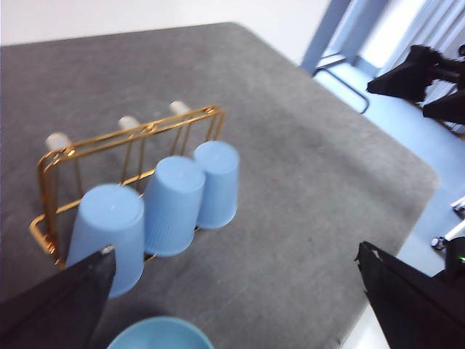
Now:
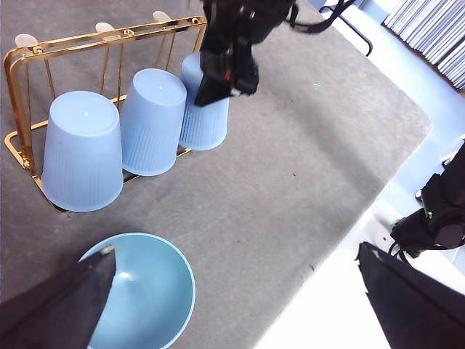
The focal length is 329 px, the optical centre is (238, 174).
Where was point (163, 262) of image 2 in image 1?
[187, 348]
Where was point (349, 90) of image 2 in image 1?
[354, 150]
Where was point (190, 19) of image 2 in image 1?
[205, 110]
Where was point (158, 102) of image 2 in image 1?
[179, 188]
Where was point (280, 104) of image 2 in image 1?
[289, 169]
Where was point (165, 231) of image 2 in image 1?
[185, 311]
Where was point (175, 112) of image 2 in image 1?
[194, 196]
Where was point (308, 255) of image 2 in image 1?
[333, 328]
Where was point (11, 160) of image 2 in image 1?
[36, 246]
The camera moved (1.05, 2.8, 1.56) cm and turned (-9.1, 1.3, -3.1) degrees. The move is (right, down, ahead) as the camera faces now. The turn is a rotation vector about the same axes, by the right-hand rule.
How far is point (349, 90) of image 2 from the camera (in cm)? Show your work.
Match in image 1: (354, 150)
Lens distortion: small
Without the rotation = (354, 150) rotated by (9.1, -1.3, 3.1) degrees = (351, 103)
Parallax in y = 103 - 90 = 13 px
Pixels from centre = 103 - 174 = -71 px
Depth = (focal length * move down - pixels from centre * move ahead) / parallax = (329 * 2.8 - (-71) * 1.56) / 13 = (921.2 - (-110.76)) / 13 = 1031.96 / 13 = 79.4 cm
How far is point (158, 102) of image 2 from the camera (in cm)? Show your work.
Match in image 1: (179, 188)
Lens distortion: small
Without the rotation = (179, 188) rotated by (9.1, -1.3, 3.1) degrees = (172, 132)
Parallax in y = 132 - 102 = 30 px
Pixels from centre = 132 - 174 = -42 px
Depth = (focal length * move down - pixels from centre * move ahead) / parallax = (329 * 2.8 - (-42) * 1.56) / 30 = (921.2 - (-65.52)) / 30 = 986.72 / 30 = 32.9 cm
